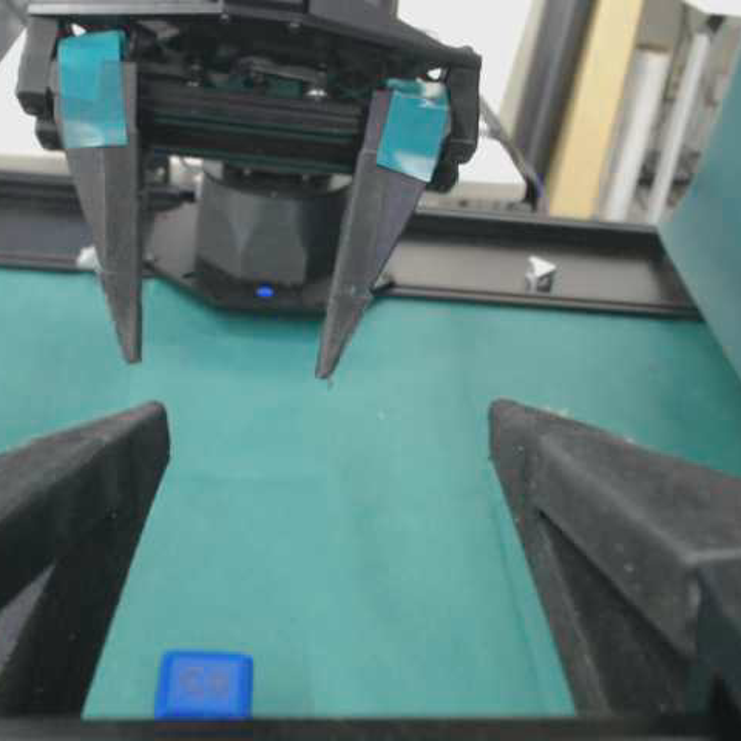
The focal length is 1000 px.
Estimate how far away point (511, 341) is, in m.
0.763
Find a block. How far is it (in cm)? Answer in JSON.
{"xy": [206, 683], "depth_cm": 40.8}
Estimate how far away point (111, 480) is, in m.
0.129
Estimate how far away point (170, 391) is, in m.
0.654
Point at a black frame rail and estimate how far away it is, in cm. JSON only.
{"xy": [553, 278], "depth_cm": 83.3}
